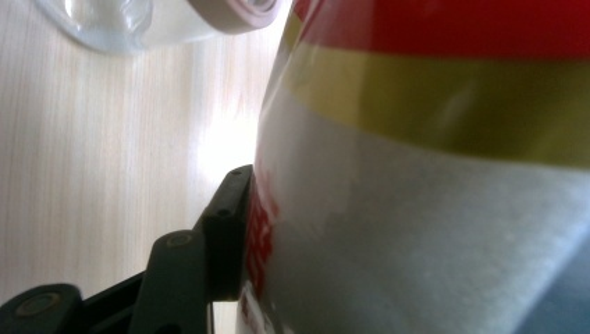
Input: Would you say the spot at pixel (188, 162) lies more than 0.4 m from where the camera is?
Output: no
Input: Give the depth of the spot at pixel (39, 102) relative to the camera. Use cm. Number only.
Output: 13.8
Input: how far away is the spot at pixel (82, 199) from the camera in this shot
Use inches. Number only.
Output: 6.2
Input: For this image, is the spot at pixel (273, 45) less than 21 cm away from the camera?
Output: no
